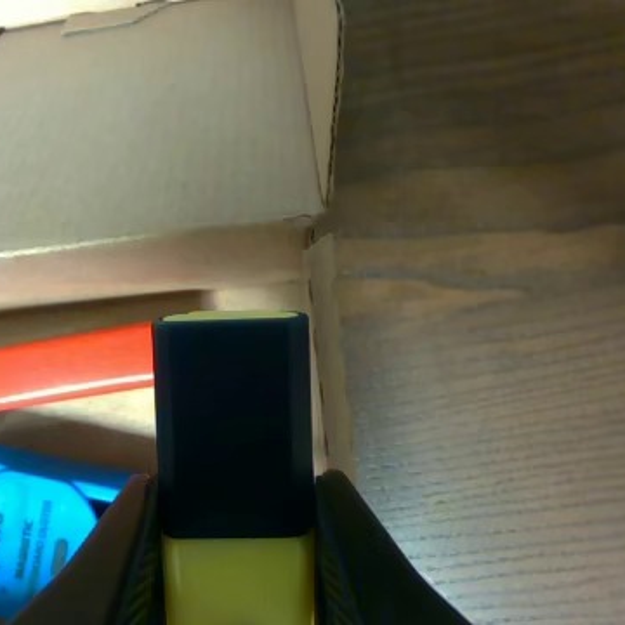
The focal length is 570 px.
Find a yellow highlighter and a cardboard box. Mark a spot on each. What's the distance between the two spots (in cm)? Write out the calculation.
Yellow highlighter: at (233, 427), depth: about 8.1 cm
Cardboard box: at (44, 184), depth: about 13.2 cm
Offset across the image: about 6.5 cm
Depth offset = 13.2 - 8.1 = 5.1 cm
Distance = sqrt(offset across the image^2 + depth offset^2) = sqrt(6.5^2 + 5.1^2) = 8.3 cm
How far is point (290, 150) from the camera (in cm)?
12.5
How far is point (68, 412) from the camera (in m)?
0.22
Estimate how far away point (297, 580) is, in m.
0.08
